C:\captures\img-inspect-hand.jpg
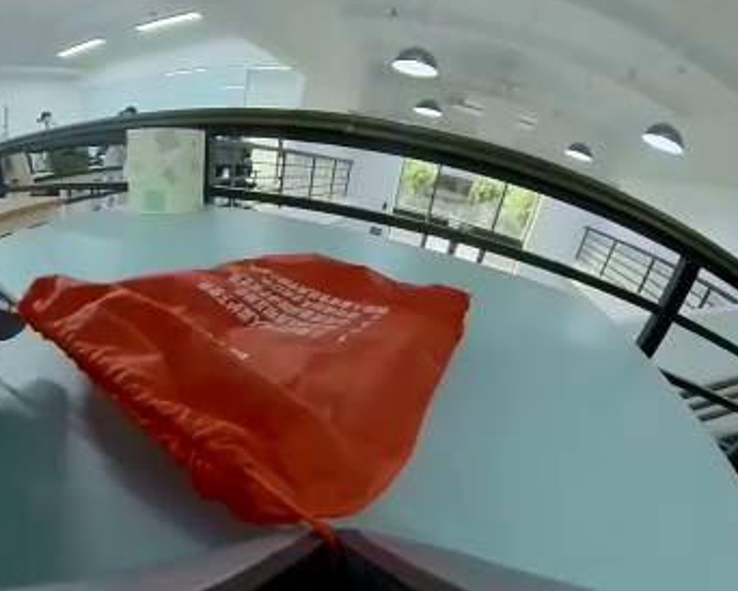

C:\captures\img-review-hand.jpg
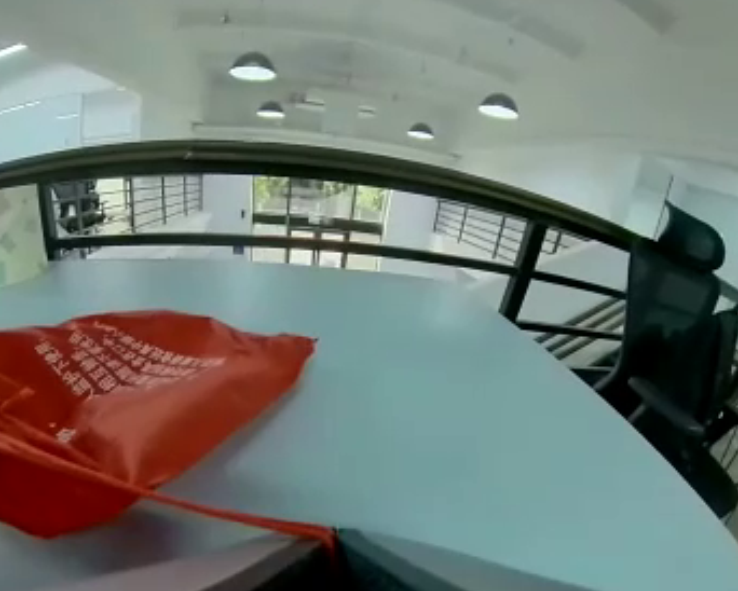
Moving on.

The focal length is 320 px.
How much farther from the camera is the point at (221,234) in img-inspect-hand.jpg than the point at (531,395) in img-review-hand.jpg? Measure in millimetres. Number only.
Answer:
203
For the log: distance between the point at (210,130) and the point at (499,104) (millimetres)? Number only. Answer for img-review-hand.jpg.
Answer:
4971
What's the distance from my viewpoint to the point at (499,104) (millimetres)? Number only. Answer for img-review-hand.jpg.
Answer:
3778
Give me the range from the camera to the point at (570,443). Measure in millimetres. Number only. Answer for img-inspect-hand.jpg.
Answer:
215
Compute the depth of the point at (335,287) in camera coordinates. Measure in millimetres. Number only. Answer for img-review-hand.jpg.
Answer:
598
